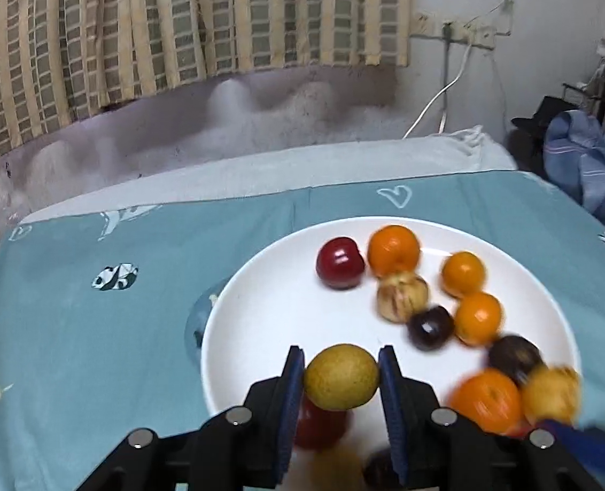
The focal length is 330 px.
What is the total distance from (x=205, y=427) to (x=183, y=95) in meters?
0.939

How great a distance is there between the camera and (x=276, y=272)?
0.263 m

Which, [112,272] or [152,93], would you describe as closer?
[112,272]

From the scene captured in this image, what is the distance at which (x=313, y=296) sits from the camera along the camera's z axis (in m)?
0.261

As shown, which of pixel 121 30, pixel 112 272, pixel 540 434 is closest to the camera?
pixel 540 434

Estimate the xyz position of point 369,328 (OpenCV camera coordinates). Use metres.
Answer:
(0.049, 0.061, 0.232)

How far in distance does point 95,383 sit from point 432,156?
506mm

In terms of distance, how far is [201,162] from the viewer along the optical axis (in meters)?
0.954

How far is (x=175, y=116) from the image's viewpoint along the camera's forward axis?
2.784 ft

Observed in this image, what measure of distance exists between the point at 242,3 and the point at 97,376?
2.627ft

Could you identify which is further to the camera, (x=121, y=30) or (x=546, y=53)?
(x=546, y=53)

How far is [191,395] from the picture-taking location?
0.199m

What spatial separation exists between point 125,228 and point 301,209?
222mm

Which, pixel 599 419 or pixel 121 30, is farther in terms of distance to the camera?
pixel 121 30

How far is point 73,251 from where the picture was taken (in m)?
0.340

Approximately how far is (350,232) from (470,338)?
139 mm

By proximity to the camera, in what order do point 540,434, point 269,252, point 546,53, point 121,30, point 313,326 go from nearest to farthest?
point 540,434 → point 313,326 → point 269,252 → point 121,30 → point 546,53

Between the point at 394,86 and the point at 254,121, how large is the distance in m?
0.442

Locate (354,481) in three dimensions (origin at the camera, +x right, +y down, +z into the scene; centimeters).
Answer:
(2.2, 11.5, 12.9)

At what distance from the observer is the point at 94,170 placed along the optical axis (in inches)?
34.10

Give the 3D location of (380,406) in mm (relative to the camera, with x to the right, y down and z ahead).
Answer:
(46, 99, 181)

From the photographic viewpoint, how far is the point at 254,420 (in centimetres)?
7.7

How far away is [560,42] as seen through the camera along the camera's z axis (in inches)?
31.64
